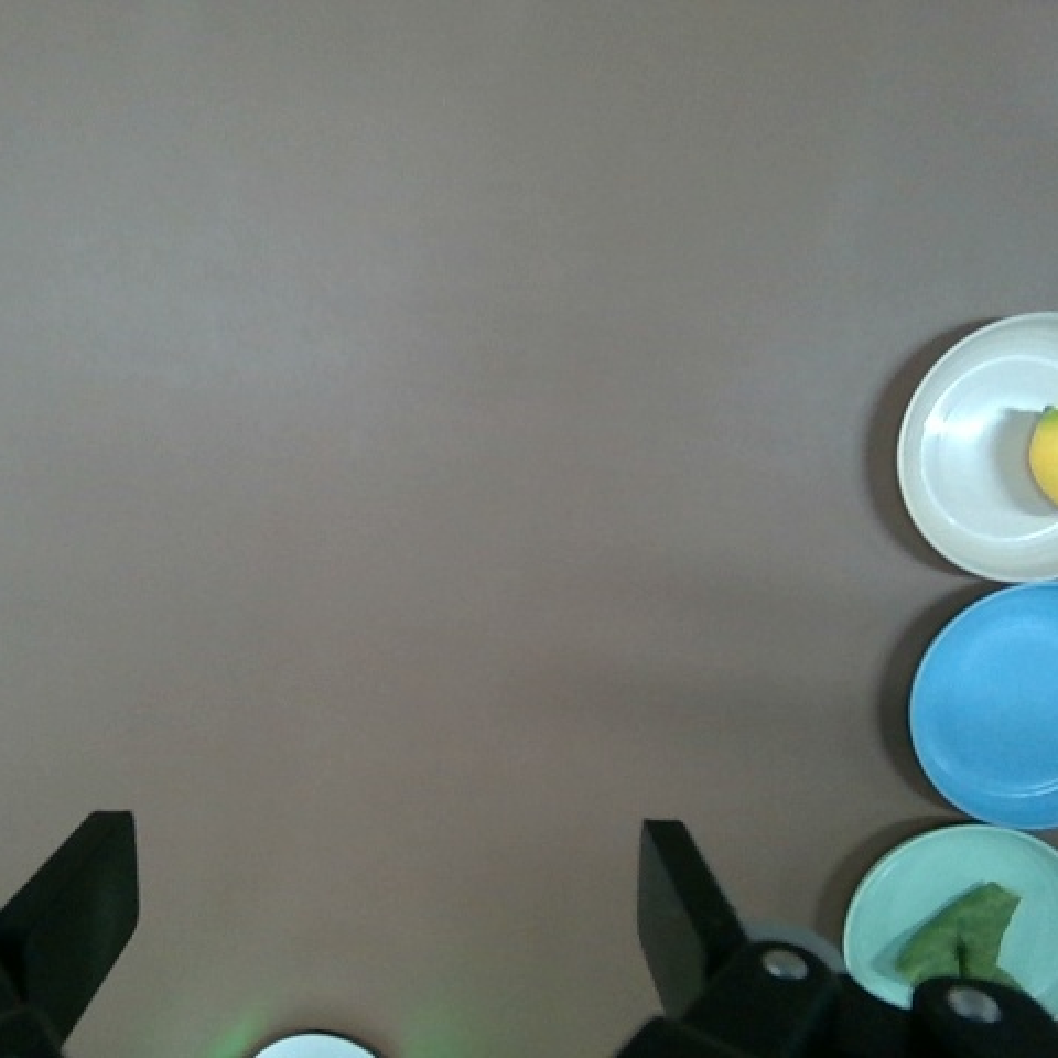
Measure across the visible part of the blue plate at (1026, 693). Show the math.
True size ≈ 19.5 cm
Opposite edges: (1026, 585), (1026, 827)
Size in pixels = 827 − 585 = 242 px
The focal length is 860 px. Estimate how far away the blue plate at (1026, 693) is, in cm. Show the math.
Depth = focal length × true size / size in pixels = 860 × 19.5 / 242 = 69.3 cm
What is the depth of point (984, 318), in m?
0.639
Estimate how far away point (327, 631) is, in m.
0.687
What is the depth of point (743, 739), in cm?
68.7
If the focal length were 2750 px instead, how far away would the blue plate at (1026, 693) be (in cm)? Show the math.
Depth = focal length × true size / size in pixels = 2750 × 19.5 / 242 = 221.6 cm
